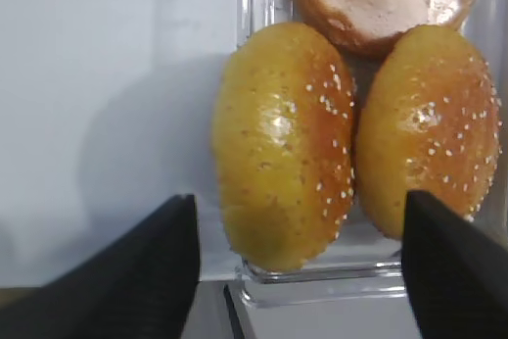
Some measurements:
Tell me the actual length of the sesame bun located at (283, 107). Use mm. 86 millimetres.
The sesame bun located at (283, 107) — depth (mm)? 146 millimetres.
